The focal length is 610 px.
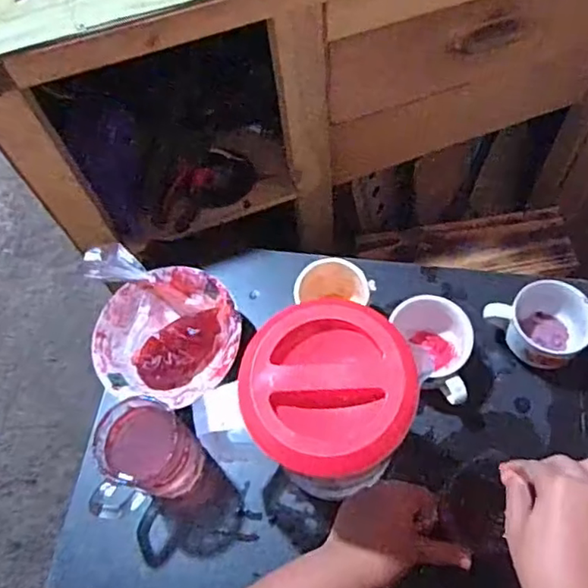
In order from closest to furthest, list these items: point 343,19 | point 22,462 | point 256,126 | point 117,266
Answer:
point 343,19
point 117,266
point 256,126
point 22,462

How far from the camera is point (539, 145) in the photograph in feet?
3.378

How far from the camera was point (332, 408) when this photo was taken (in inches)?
16.94

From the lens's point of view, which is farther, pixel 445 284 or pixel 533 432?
pixel 445 284

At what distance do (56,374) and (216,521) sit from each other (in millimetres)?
1051

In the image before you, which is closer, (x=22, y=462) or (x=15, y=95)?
(x=15, y=95)

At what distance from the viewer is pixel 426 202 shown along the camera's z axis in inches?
38.71

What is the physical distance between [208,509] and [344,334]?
29.4 cm

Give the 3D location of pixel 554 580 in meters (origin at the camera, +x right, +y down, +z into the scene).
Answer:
(0.165, 0.179, 0.388)

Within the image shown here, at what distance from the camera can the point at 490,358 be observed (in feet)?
2.190

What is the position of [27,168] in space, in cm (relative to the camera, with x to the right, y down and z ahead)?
(-26.9, -12.9, 62.5)

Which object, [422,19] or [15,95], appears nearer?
[15,95]

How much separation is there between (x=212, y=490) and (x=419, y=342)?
0.268m

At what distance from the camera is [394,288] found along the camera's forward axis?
2.289 ft

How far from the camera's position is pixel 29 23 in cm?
52.7

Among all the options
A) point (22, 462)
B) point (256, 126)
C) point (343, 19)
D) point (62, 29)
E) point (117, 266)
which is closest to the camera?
point (62, 29)

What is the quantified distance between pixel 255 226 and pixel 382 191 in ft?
0.795

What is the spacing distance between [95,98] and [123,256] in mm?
194

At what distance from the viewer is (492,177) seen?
1069mm

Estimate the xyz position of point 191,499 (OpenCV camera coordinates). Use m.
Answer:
(-0.103, 0.207, 0.643)

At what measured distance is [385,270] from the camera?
70.6 centimetres

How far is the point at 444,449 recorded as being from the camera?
0.638 meters

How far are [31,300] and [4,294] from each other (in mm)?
85
